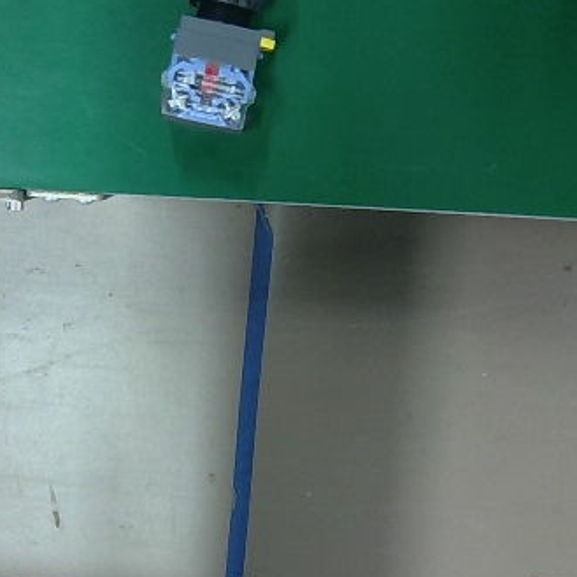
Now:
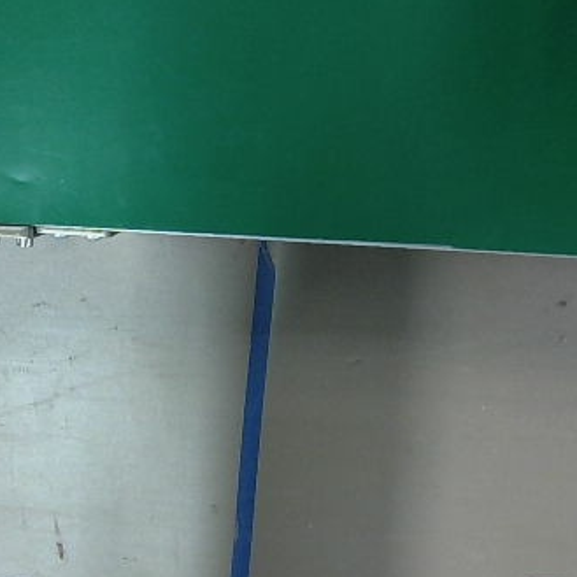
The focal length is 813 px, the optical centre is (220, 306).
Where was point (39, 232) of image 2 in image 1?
[29, 195]
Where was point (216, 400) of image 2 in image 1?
[213, 368]
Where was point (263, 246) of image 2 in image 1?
[261, 209]
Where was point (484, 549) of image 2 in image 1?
[485, 518]
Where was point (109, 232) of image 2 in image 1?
[102, 195]
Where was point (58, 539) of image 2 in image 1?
[54, 507]
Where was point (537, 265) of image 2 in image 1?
[542, 230]
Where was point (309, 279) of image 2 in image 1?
[308, 244]
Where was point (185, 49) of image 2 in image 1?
[178, 4]
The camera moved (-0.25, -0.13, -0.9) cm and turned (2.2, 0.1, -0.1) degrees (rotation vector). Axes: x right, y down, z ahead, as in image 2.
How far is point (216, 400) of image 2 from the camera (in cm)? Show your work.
In image 1: (213, 368)
Lens distortion: small
With the camera's turn undone = (213, 368) rotated by (-2.2, -0.1, 0.1) degrees = (211, 399)
Shift in x = 211 - 216 = -5 px, too small to triangulate
Depth ≈ 44.6 cm
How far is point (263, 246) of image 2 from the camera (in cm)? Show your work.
In image 1: (261, 209)
Lens distortion: small
With the camera's turn undone = (261, 209) rotated by (-2.2, -0.1, 0.1) degrees = (260, 241)
Shift in y = 241 - 246 = -5 px, too small to triangulate
Depth ≈ 43.3 cm
